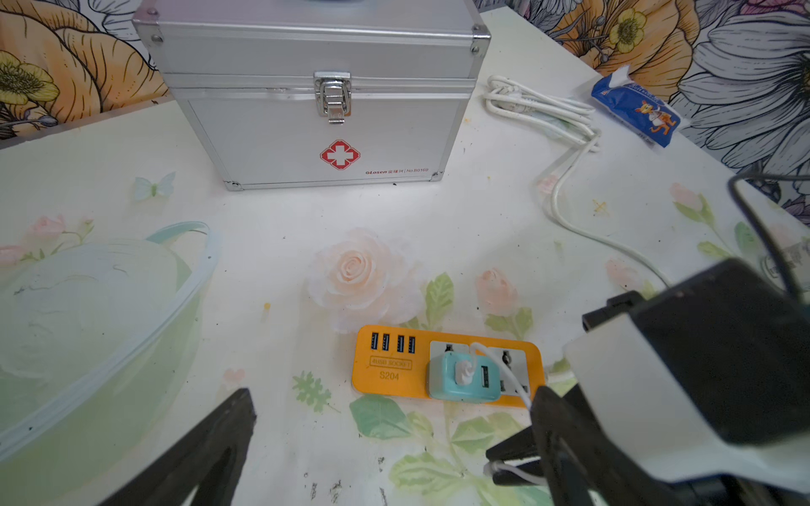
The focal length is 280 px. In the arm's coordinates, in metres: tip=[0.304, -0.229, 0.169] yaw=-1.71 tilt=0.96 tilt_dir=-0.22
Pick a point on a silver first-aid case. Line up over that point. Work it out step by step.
Silver first-aid case: at (322, 92)
Where the gripper would land: (376, 406)
Error right in the image ≈ -0.055 m
Error up in the image ≈ 0.211 m
Image right, in the arm's axes = (cos(yaw), sin(yaw)) = (cos(-1.71), sin(-1.71)) = (-0.139, -0.990)
Image up, in the arm's axes = (-sin(yaw), cos(yaw)) = (0.990, -0.139)
Move = error right × image right + error up × image up = -0.055 × (-0.139, -0.990) + 0.211 × (0.990, -0.139) = (0.217, 0.025) m
New position = tip + move = (0.304, -0.229) + (0.217, 0.025) = (0.521, -0.204) m
Distance to move = √(0.217² + 0.025²) = 0.218 m
Lined up already (within 0.02 m)? 0.218 ≥ 0.02, so no
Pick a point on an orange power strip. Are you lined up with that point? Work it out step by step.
Orange power strip: at (395, 352)
Where the gripper would land: (376, 406)
Error right in the image ≈ 0.013 m
Error up in the image ≈ 0.037 m
Image right, in the arm's axes = (cos(yaw), sin(yaw)) = (cos(-1.71), sin(-1.71)) = (-0.139, -0.990)
Image up, in the arm's axes = (-sin(yaw), cos(yaw)) = (0.990, -0.139)
Move = error right × image right + error up × image up = 0.013 × (-0.139, -0.990) + 0.037 × (0.990, -0.139) = (0.035, -0.018) m
New position = tip + move = (0.304, -0.229) + (0.035, -0.018) = (0.339, -0.247) m
Distance to move = √(0.035² + (-0.018)²) = 0.039 m
Lined up (within 0.02 m)? 0.039 ≥ 0.02, so no
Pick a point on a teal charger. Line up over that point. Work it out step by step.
Teal charger: at (482, 391)
Where the gripper would land: (376, 406)
Error right in the image ≈ 0.068 m
Error up in the image ≈ 0.007 m
Image right, in the arm's axes = (cos(yaw), sin(yaw)) = (cos(-1.71), sin(-1.71)) = (-0.139, -0.990)
Image up, in the arm's axes = (-sin(yaw), cos(yaw)) = (0.990, -0.139)
Move = error right × image right + error up × image up = 0.068 × (-0.139, -0.990) + 0.007 × (0.990, -0.139) = (-0.003, -0.068) m
New position = tip + move = (0.304, -0.229) + (-0.003, -0.068) = (0.301, -0.297) m
Distance to move = √((-0.003)² + (-0.068)²) = 0.068 m
Lined up already (within 0.02 m)? 0.068 ≥ 0.02, so no
